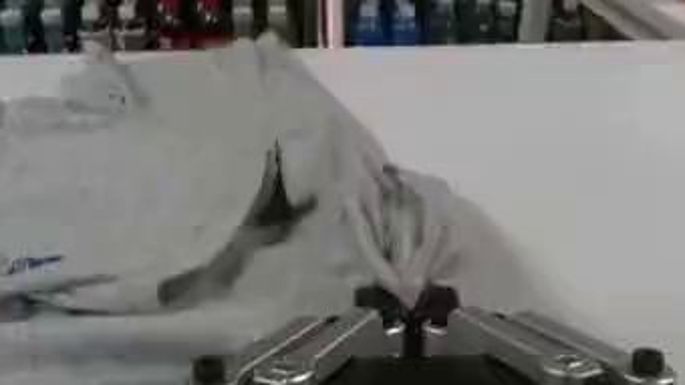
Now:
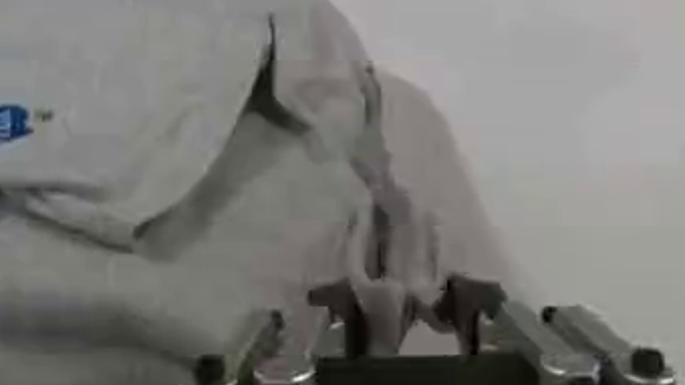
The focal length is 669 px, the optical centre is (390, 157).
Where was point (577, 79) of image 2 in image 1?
[673, 222]
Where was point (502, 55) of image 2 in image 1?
[578, 206]
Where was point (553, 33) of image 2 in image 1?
[629, 161]
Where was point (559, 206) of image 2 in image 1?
out of view
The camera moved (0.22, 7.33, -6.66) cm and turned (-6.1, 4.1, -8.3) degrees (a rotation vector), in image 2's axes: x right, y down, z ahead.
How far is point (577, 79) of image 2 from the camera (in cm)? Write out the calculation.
Match in image 1: (673, 222)
Lens distortion: small
Corrected for the turn = (673, 222) rotated by (6.1, -4.1, 8.3) degrees = (610, 185)
Disparity in y = 185 - 79 = 106 px
Pixels from centre = 185 - 157 = 28 px
Depth = (focal length × move down - pixels from centre × move ahead) / disparity = (669 × 7.33 - 28 × (-6.66)) / 106 = (4903.77 - (-186.48)) / 106 = 5090.25 / 106 = 48.0 cm
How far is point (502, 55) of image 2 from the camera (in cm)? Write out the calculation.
Match in image 1: (578, 206)
Lens distortion: small
Corrected for the turn = (578, 206) rotated by (6.1, -4.1, 8.3) degrees = (523, 157)
Disparity in y = 157 - 55 = 102 px
Pixels from centre = 157 - 157 = 0 px
Depth = (focal length × move down - pixels from centre × move ahead) / disparity = (669 × 7.33 - 0 × (-6.66)) / 102 = (4903.77 - 0) / 102 = 4903.77 / 102 = 48.1 cm
